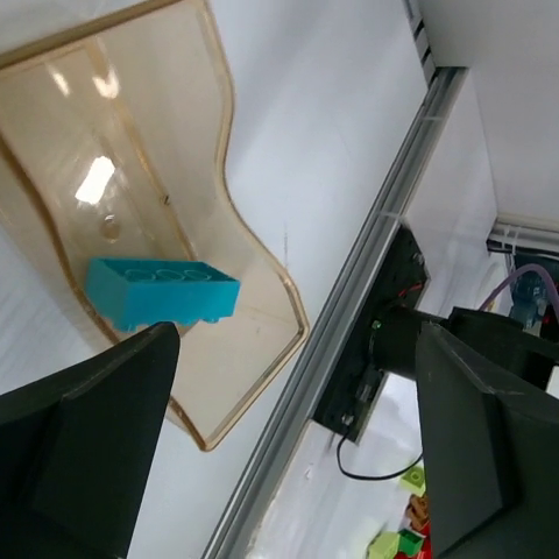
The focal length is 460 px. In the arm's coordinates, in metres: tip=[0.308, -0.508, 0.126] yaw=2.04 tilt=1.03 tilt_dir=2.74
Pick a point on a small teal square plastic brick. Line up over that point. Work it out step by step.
Small teal square plastic brick: at (133, 291)
Spot straight below the gripper: (156, 293)
Offset right in the picture ≈ -0.011 m
Offset up in the picture ≈ 0.003 m
Picture right, in the arm's axes = (cos(yaw), sin(yaw)) = (cos(2.04), sin(2.04)) = (-0.452, 0.892)
Picture up, in the arm's axes = (-sin(yaw), cos(yaw)) = (-0.892, -0.452)
Move = offset right × picture right + offset up × picture up = -0.011 × (-0.452, 0.892) + 0.003 × (-0.892, -0.452) = (0.002, -0.011) m
Target = tip + move = (0.308, -0.508) + (0.002, -0.011) = (0.310, -0.519) m
Distance to move = √(0.002² + (-0.011)²) = 0.011 m
Lined up already (within 0.02 m)? 0.011 < 0.02, so yes
